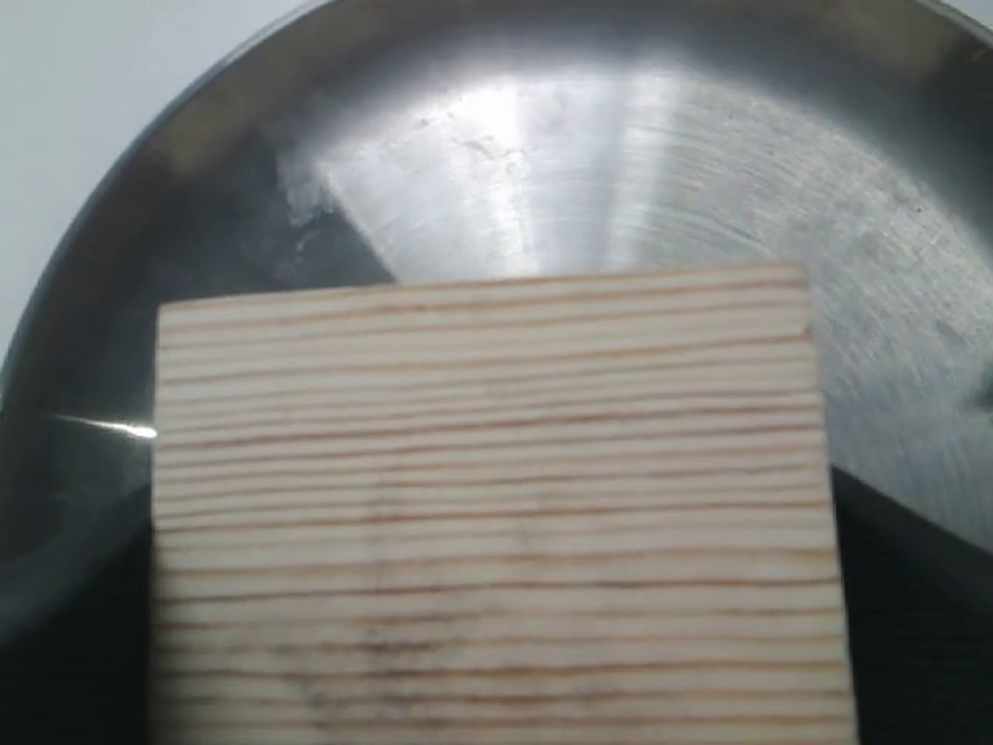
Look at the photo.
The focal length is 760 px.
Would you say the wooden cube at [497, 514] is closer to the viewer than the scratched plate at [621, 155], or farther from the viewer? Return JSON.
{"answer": "closer"}
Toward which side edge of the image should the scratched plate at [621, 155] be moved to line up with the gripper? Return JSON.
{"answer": "left"}
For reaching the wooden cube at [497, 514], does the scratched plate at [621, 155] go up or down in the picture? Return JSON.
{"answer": "down"}
